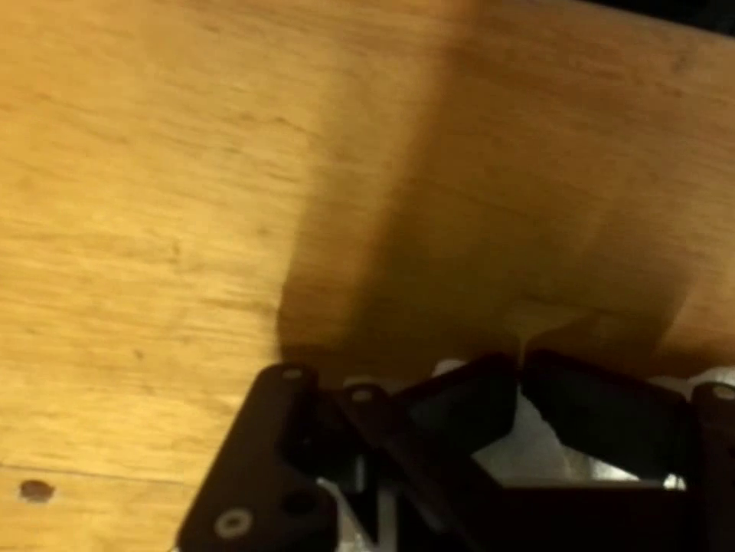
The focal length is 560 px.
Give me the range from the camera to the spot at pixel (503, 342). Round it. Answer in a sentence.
In camera coordinates, the spot at pixel (503, 342) has a depth of 14 centimeters.
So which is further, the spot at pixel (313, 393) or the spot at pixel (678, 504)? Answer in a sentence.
When the spot at pixel (313, 393) and the spot at pixel (678, 504) are compared by camera distance, the farther is the spot at pixel (313, 393).
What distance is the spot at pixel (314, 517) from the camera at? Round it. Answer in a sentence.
As far as I can tell, the spot at pixel (314, 517) is 9 centimeters from the camera.
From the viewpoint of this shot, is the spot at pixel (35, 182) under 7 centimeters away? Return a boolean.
false
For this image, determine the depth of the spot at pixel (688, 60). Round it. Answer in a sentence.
From the viewpoint of this photo, the spot at pixel (688, 60) is 11 centimeters away.
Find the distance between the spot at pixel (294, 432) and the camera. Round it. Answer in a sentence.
The camera is separated from the spot at pixel (294, 432) by 11 centimeters.
